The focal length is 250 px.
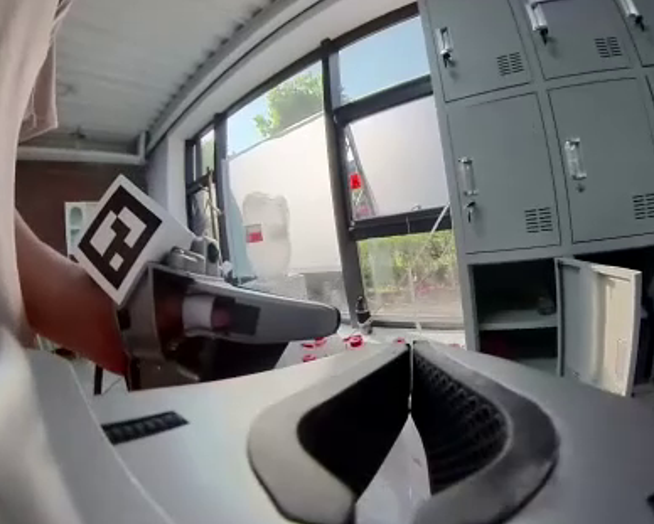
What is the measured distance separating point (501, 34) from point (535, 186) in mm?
464

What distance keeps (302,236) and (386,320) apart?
38.27 inches

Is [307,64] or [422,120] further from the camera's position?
[307,64]

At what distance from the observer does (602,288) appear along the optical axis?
32.6 cm

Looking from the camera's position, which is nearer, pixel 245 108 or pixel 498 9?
pixel 498 9

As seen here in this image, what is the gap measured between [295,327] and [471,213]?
59.9cm

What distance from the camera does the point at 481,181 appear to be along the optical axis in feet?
1.837

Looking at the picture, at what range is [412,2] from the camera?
113.0cm

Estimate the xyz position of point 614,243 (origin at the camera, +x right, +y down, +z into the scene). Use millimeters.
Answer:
(674, -13, 360)

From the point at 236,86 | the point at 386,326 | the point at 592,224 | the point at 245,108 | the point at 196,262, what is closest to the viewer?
the point at 196,262

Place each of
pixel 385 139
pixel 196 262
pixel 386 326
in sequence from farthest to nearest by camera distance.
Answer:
pixel 386 326
pixel 385 139
pixel 196 262

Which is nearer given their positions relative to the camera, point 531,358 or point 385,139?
point 531,358

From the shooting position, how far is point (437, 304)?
59.49 inches

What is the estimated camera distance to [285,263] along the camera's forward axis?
64.07 inches

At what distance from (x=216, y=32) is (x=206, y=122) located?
51.55 inches

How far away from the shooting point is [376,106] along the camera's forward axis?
146.3 centimetres

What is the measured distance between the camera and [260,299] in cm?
17.8

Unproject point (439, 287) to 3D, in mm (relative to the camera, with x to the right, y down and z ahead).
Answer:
(676, 174, 1474)

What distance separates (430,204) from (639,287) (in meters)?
1.241

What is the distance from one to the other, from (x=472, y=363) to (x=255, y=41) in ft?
8.318

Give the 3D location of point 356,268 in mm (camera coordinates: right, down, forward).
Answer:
(204, 50, 1823)

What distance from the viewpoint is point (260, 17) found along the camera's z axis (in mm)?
1552

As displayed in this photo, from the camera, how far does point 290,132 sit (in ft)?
6.839
